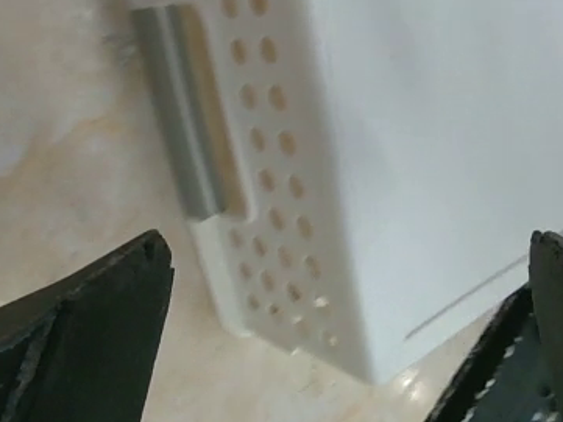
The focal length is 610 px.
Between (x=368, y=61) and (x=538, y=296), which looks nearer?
(x=538, y=296)

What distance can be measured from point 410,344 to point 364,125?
0.08 metres

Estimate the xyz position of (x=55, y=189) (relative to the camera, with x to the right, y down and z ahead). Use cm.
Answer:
(-7.7, -0.8, 21.7)

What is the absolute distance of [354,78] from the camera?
0.17 metres

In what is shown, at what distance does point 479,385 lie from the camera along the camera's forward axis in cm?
37.9

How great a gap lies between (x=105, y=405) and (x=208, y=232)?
0.440 ft

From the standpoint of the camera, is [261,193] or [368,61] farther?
[261,193]

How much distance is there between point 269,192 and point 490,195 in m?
0.08

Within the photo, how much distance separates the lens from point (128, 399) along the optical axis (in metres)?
0.13

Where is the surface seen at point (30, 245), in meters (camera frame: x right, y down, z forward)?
(-0.084, 0.011, 0.216)

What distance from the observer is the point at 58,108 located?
212 mm

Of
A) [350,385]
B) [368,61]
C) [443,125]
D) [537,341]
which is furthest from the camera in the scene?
[537,341]

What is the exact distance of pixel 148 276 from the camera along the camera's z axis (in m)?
0.14

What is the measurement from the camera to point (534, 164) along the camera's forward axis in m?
0.23

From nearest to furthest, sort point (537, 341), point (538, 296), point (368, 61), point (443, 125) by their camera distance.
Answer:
point (538, 296) → point (368, 61) → point (443, 125) → point (537, 341)

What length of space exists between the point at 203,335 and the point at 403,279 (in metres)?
0.10

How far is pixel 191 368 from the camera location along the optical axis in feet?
0.85

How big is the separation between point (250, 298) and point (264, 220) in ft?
0.14

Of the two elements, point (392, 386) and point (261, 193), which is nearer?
point (261, 193)

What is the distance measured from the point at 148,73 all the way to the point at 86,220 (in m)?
0.06

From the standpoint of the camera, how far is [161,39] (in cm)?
21.0

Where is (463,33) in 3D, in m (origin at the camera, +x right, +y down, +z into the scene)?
(0.061, -0.059, 0.195)

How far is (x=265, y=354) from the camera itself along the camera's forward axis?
0.923 ft
